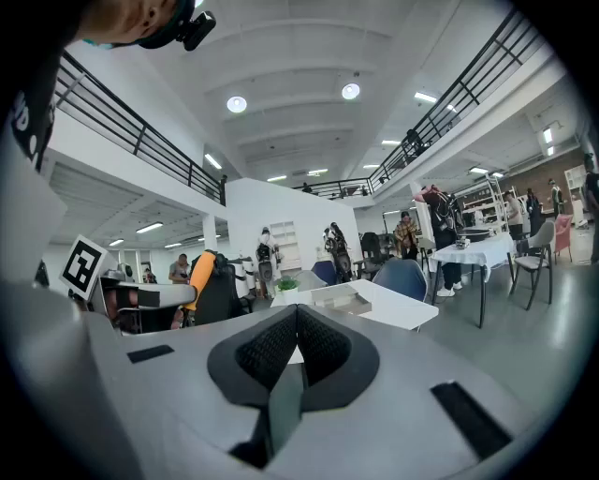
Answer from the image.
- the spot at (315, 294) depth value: 0.79m
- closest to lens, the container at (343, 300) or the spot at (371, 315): the spot at (371, 315)
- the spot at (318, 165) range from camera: 7.21m
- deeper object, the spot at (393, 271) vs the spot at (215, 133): the spot at (215, 133)
